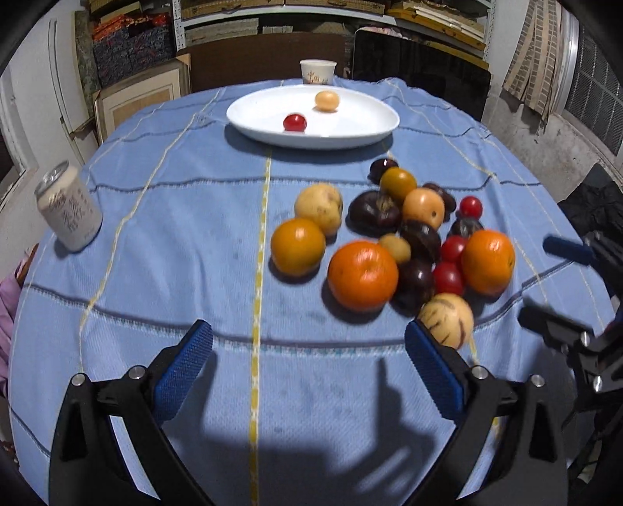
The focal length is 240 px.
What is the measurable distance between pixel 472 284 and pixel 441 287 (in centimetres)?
2.4

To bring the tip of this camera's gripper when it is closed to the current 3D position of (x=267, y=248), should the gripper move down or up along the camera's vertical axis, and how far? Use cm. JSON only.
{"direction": "up", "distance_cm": 4.2}

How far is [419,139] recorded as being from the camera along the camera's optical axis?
0.334 metres

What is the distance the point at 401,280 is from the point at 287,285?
0.080 meters

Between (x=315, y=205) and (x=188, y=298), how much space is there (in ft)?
0.381

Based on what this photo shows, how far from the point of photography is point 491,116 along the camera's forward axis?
43.03 inches

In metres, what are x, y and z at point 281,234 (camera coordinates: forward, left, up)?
(0.156, 0.017, 0.014)

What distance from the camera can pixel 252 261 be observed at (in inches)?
7.14

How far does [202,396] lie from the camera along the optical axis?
119mm

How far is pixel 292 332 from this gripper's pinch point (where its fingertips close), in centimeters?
2.6

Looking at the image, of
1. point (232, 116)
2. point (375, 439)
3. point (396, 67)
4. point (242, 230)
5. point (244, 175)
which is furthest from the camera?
point (396, 67)

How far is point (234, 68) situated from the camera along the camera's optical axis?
0.921 meters

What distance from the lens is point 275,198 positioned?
224 millimetres

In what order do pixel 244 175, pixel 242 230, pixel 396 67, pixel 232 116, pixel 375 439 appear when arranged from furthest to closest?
pixel 396 67 > pixel 232 116 > pixel 244 175 > pixel 242 230 > pixel 375 439

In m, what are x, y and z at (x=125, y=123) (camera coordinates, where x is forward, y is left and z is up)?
(0.385, 0.442, 0.322)

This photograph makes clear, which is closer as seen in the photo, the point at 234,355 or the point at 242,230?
the point at 234,355

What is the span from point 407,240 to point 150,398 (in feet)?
0.580

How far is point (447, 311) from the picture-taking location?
127 millimetres

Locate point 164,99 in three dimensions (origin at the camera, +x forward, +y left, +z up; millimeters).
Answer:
(899, 761, 835)

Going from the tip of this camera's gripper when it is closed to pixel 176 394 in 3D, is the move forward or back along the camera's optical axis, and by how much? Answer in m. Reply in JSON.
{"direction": "back", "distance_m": 0.062}

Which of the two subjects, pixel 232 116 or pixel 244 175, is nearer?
pixel 244 175

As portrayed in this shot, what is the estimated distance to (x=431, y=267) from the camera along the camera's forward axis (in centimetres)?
16.5

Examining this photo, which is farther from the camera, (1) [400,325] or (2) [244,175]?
(2) [244,175]

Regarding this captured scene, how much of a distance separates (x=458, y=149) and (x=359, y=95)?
204 millimetres

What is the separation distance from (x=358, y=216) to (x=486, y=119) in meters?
1.836

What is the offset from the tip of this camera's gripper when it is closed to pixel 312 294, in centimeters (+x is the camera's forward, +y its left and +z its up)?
(3.7, -0.3, 0.8)

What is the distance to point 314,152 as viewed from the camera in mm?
275
